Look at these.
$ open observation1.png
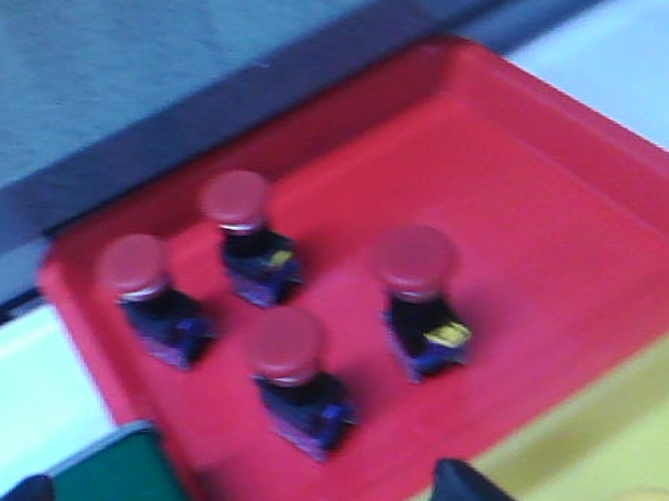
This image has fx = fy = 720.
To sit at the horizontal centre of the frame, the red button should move right.
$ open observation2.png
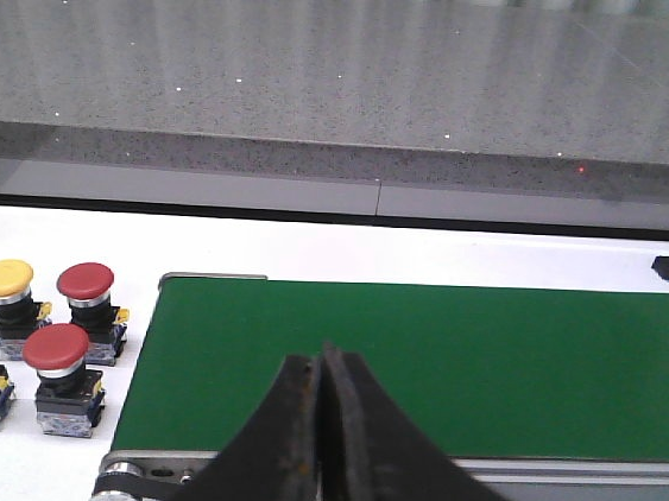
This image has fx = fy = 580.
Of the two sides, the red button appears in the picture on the left.
